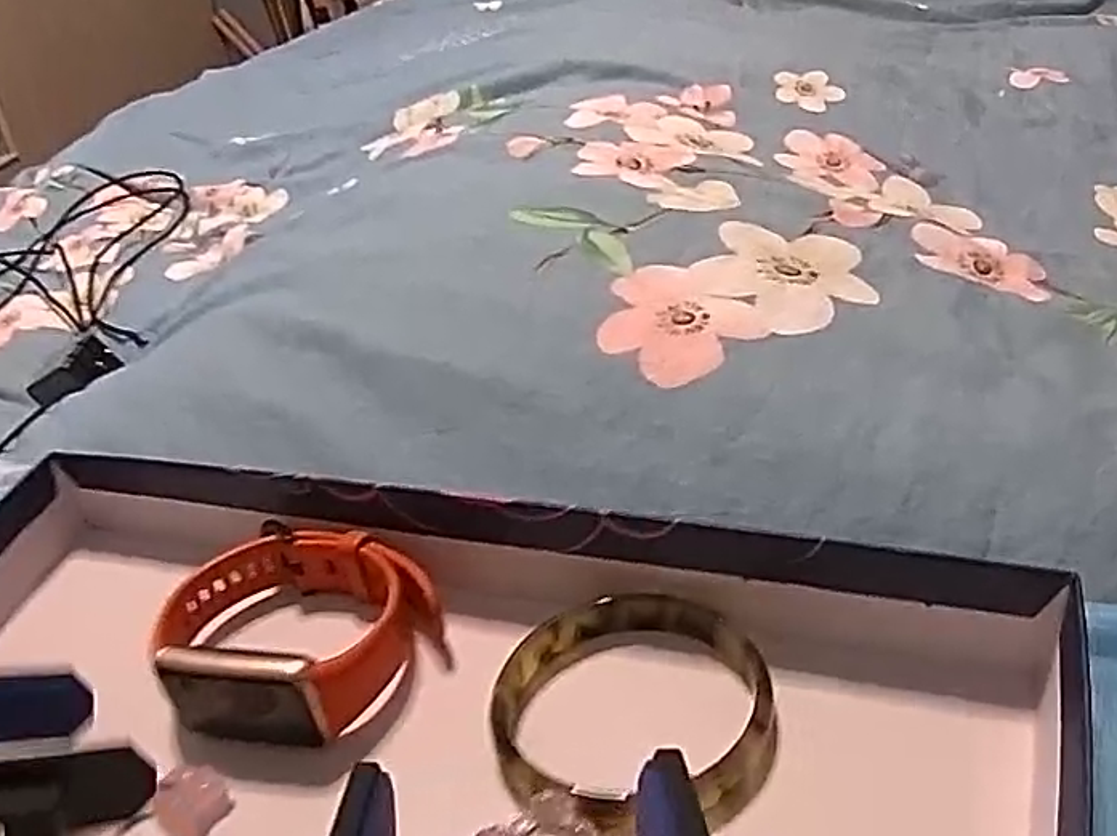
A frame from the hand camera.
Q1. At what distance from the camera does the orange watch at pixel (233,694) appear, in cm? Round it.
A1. 22 cm

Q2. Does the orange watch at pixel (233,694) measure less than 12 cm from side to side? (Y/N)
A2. Y

